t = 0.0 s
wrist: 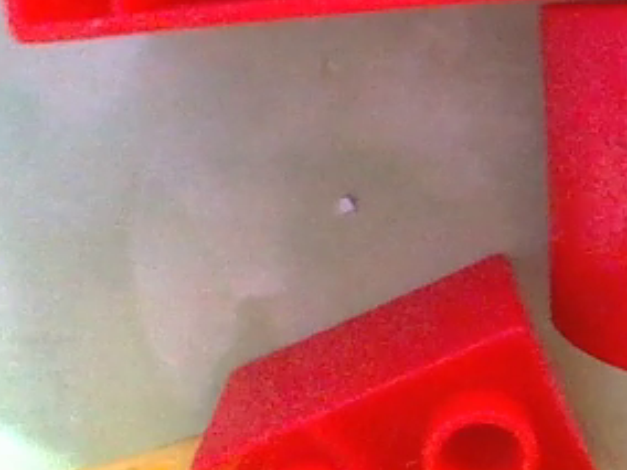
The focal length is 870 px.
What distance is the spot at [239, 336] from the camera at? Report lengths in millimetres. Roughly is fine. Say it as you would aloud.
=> Ninety-four millimetres.
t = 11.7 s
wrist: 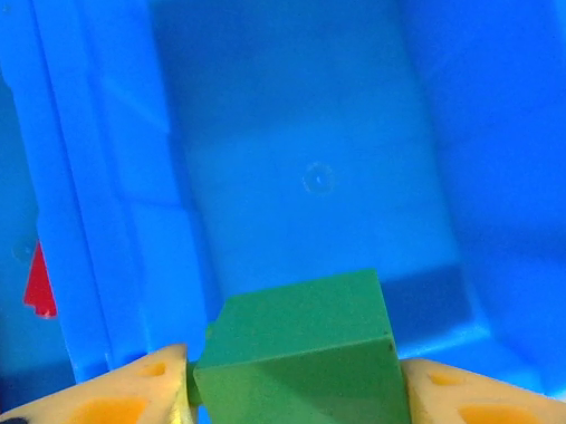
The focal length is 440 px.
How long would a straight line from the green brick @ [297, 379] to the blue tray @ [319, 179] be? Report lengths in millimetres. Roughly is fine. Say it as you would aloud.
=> One hundred fifty-eight millimetres.
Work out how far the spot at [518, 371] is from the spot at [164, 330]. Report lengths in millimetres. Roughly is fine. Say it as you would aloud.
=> One hundred forty-three millimetres.
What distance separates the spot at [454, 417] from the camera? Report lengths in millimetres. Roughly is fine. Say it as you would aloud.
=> Sixty-four millimetres.
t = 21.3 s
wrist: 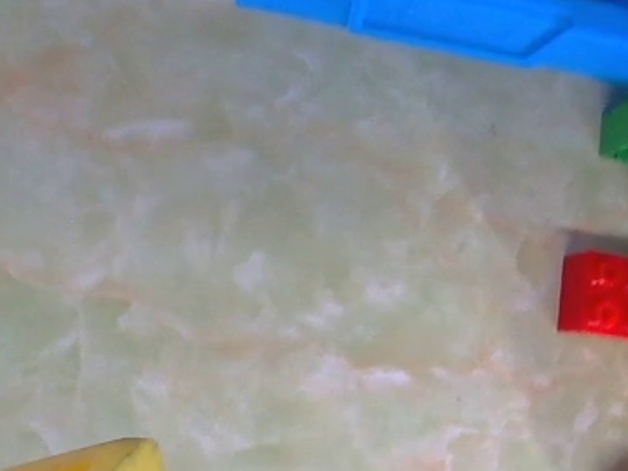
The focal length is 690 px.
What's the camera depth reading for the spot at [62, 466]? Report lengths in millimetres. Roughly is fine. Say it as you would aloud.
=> Eighty-seven millimetres.
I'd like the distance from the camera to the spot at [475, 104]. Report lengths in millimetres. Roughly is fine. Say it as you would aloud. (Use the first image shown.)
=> Eighty-four millimetres.
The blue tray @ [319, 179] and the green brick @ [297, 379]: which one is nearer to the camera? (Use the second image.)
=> The green brick.
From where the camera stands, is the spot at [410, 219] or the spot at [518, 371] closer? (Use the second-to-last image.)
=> The spot at [518, 371].
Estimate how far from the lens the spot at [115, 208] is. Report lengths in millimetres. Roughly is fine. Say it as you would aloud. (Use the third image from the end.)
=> Ninety-two millimetres.
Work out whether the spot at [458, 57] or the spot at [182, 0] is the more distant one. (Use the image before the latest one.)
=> The spot at [182, 0].
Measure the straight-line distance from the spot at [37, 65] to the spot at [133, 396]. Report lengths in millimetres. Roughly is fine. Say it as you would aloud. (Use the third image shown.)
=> One hundred nineteen millimetres.
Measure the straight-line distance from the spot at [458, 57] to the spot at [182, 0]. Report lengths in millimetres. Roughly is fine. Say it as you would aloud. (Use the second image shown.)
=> One hundred forty-one millimetres.
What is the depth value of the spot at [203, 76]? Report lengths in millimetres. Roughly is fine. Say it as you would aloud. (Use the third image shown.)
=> Two hundred sixty millimetres.
